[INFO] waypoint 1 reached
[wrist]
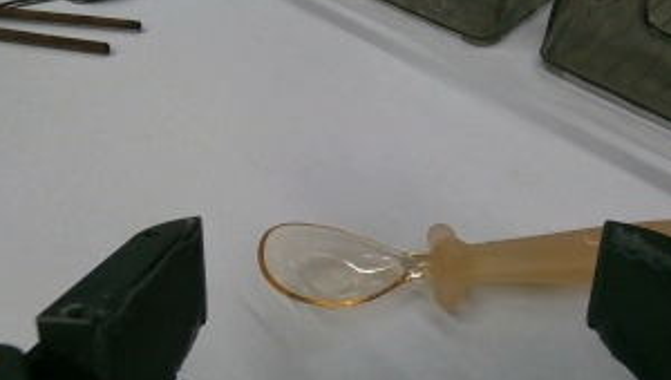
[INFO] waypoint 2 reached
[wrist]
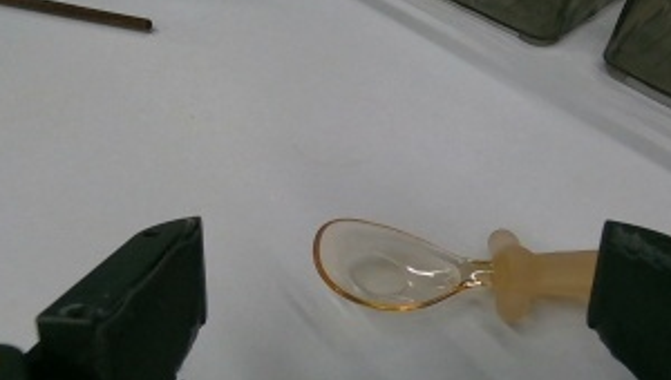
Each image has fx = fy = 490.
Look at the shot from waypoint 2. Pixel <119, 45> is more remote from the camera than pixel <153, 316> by 162 mm.
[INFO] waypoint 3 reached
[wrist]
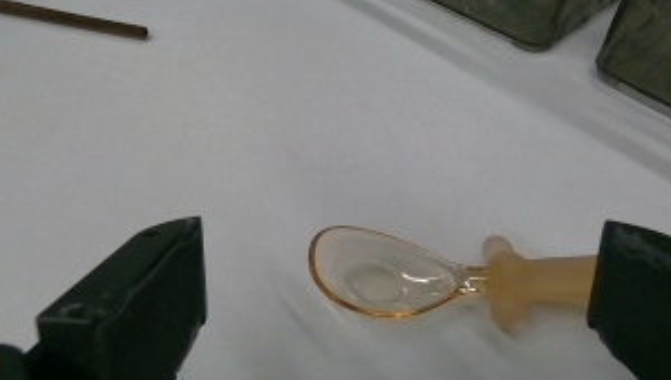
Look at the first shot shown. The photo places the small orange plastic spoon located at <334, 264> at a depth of 152 mm.
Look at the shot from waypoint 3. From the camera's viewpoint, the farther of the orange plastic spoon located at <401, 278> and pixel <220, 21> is pixel <220, 21>.
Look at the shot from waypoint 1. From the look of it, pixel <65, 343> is 60 mm from the camera.
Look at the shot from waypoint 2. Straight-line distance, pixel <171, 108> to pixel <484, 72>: 129 mm.
